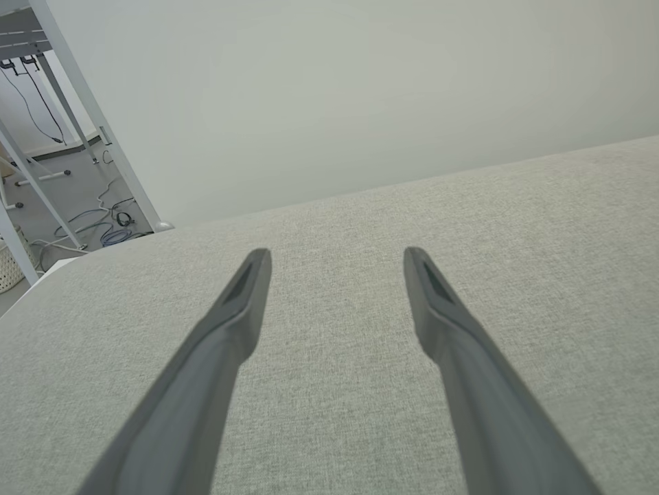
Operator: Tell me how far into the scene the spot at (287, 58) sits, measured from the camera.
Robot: 520 mm
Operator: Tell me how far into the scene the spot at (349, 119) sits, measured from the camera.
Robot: 578 mm
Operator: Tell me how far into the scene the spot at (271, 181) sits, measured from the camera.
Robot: 654 mm
